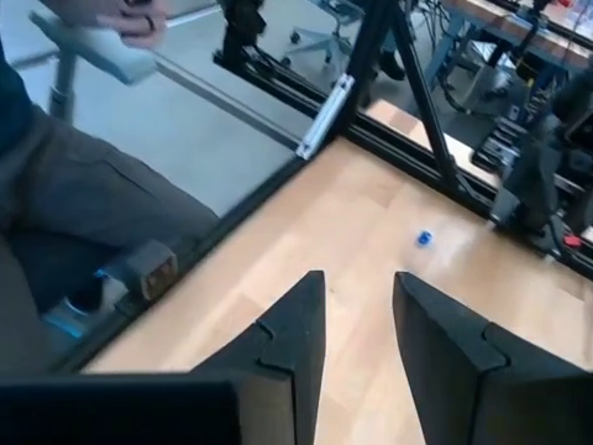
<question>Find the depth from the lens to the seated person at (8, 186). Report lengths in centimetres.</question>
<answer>52.7 cm</answer>
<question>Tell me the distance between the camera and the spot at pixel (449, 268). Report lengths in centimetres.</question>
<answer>56.2 cm</answer>
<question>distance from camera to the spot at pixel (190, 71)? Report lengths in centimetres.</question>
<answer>225.8 cm</answer>
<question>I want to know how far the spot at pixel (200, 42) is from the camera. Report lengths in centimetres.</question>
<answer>248.5 cm</answer>
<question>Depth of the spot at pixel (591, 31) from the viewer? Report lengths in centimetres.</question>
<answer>157.3 cm</answer>
